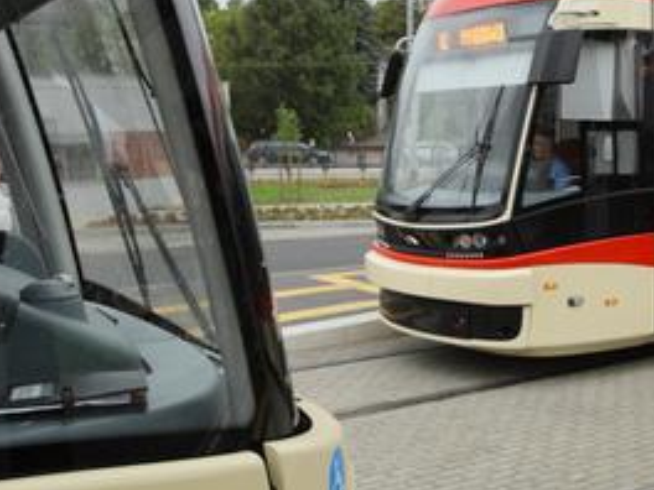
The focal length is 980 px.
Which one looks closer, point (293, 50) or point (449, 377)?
point (449, 377)

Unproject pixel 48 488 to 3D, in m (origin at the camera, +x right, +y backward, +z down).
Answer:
(-0.36, -1.40, 0.32)

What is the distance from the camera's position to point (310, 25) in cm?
4897

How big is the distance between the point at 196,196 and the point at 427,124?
19.9 feet

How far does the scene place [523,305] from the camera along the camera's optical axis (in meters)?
6.84

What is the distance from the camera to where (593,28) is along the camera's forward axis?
22.6 ft

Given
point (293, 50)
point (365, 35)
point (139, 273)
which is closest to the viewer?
point (139, 273)

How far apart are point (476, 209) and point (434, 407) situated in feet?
4.81

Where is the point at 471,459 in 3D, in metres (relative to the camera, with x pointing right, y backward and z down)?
(0.81, -5.40, 1.19)

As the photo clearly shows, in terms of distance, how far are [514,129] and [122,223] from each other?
5382 mm

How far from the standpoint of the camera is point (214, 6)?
237 feet

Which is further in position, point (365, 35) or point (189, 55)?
point (365, 35)

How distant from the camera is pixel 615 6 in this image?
691cm

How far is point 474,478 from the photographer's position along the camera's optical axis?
16.6ft

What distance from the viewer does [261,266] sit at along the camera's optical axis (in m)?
1.78

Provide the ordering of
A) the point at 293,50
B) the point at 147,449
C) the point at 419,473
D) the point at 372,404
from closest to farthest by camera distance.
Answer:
1. the point at 147,449
2. the point at 419,473
3. the point at 372,404
4. the point at 293,50

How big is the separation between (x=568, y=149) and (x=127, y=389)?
19.0ft

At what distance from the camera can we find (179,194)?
1711mm

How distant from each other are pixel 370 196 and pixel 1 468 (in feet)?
101

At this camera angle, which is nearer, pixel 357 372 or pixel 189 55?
pixel 189 55

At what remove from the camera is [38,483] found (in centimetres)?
140

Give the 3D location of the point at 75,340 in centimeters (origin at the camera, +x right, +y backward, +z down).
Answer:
(-38, -161, 15)

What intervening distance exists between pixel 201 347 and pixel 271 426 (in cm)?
18
